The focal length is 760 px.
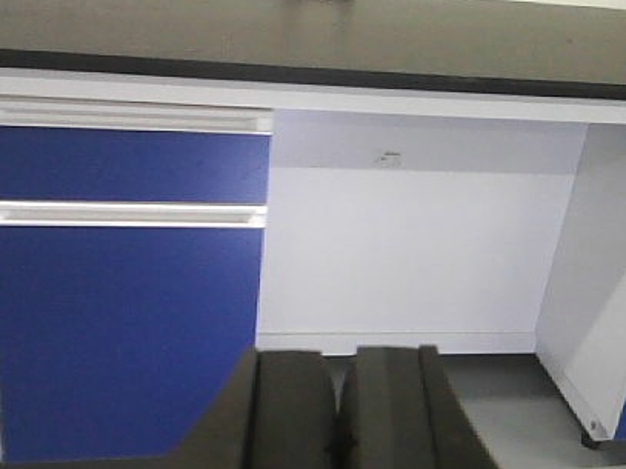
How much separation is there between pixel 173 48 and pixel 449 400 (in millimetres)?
975

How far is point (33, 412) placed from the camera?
47.79 inches

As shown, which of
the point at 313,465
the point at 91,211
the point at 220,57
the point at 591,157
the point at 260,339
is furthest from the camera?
the point at 260,339

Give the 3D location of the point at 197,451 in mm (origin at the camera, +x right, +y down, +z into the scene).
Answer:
(-13, 25, 90)

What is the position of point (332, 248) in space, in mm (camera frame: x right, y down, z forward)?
(40, 29, 1566)

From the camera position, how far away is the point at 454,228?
1.586 m

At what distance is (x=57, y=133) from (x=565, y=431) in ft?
3.787

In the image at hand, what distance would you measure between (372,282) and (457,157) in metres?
0.322

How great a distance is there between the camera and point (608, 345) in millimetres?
1442

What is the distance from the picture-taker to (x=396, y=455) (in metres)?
0.089

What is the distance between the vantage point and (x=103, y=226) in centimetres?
109.0

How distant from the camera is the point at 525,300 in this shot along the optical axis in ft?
5.574

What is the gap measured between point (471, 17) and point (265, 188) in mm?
648

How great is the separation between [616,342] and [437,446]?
1.447 metres

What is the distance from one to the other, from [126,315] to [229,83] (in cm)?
39.5

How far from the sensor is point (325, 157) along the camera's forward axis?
146.9 centimetres

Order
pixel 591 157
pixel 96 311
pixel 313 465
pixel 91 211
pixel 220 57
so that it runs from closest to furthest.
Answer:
1. pixel 313 465
2. pixel 220 57
3. pixel 91 211
4. pixel 96 311
5. pixel 591 157

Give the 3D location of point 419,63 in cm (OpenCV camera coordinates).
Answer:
(15.1, -24.4, 107.6)

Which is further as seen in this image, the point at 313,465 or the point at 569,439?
the point at 569,439

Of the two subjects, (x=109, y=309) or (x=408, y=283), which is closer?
(x=109, y=309)

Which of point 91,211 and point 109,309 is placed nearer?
point 91,211

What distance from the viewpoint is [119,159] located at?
1050 millimetres

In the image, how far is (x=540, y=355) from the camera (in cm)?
171.8
